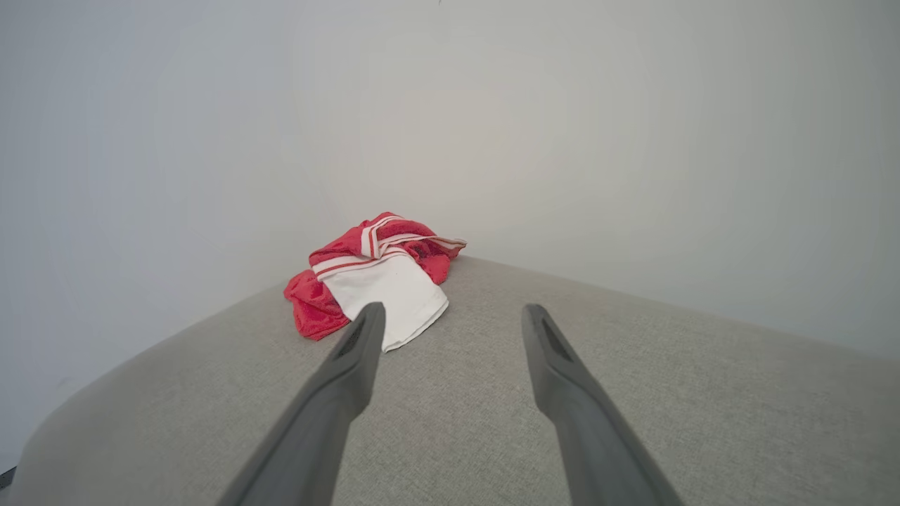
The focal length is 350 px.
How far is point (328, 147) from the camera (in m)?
0.802
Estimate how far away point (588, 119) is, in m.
0.468
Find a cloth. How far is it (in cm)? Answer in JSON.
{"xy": [382, 264], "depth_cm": 38.3}
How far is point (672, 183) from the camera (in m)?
0.438
